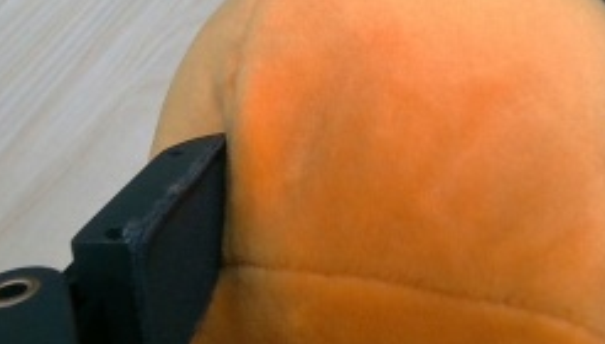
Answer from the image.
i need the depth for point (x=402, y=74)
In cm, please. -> 8.0
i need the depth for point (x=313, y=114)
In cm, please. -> 8.4
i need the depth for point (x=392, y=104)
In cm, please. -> 8.0
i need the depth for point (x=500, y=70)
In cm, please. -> 7.9
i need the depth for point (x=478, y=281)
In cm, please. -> 7.6
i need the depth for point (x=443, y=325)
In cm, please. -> 7.7
